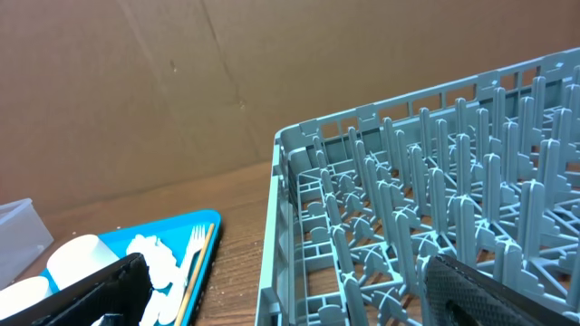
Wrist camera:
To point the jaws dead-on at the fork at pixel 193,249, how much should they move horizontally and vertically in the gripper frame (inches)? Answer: left by 5.4 in, down by 8.6 in
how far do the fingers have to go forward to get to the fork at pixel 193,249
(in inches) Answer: 10.1 in
